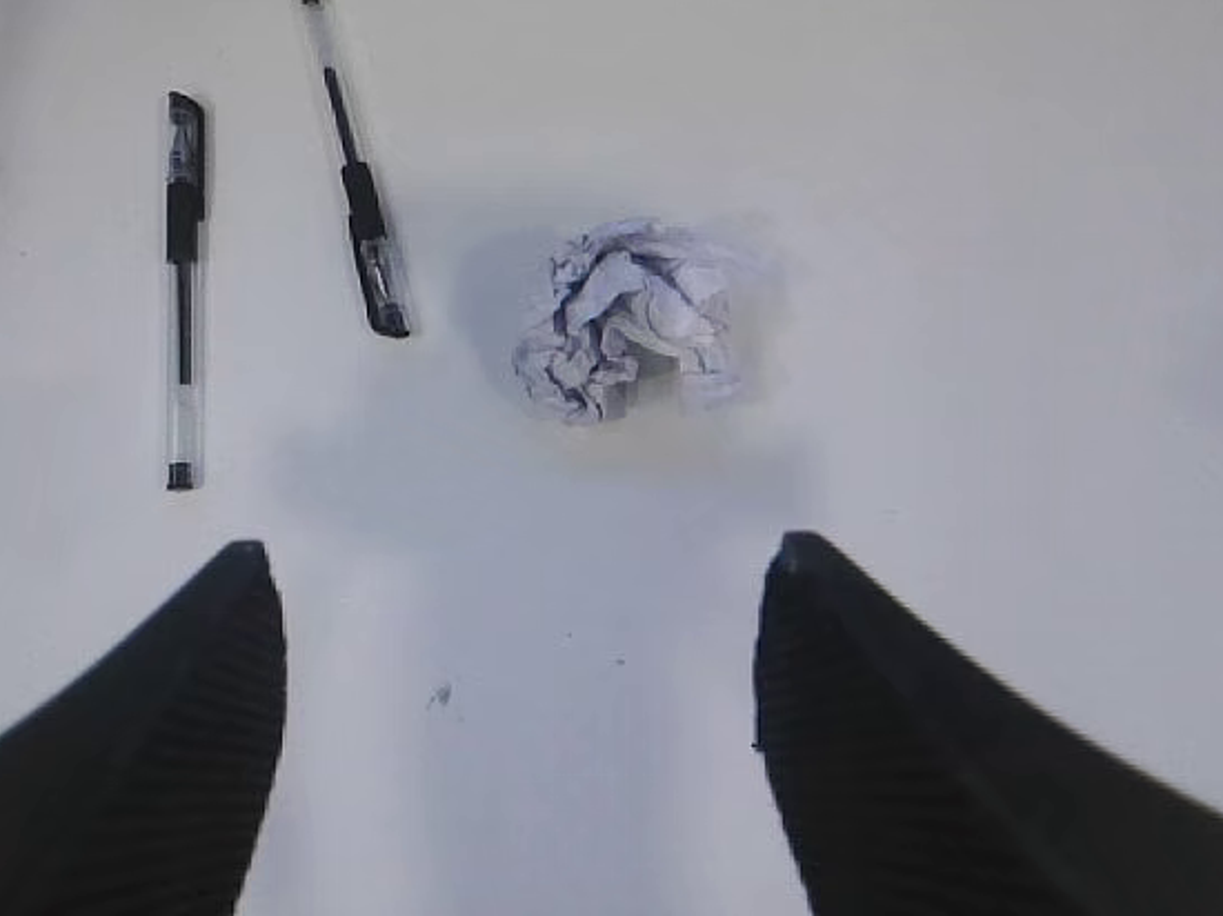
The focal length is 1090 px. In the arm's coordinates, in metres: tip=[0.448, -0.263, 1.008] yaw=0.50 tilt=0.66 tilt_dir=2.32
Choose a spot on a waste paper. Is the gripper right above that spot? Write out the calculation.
Waste paper: at (628, 321)
Where the gripper would land: (633, 567)
Offset right in the image ~ 0.003 m
Offset up in the image ~ 0.071 m
Image right, in the arm's axes = (cos(yaw), sin(yaw)) = (cos(0.50), sin(0.50)) = (0.878, 0.479)
Image up, in the arm's axes = (-sin(yaw), cos(yaw)) = (-0.479, 0.878)
Move = offset right * image right + offset up * image up = 0.003 * (0.878, 0.479) + 0.071 * (-0.479, 0.878) = (-0.031, 0.064) m
Goal = tip + move = (0.448, -0.263) + (-0.031, 0.064) = (0.417, -0.199) m
Distance to move = sqrt((-0.031)**2 + 0.064**2) = 0.071 m
Lined up (within 0.02 m)? 0.071 >= 0.02, so no
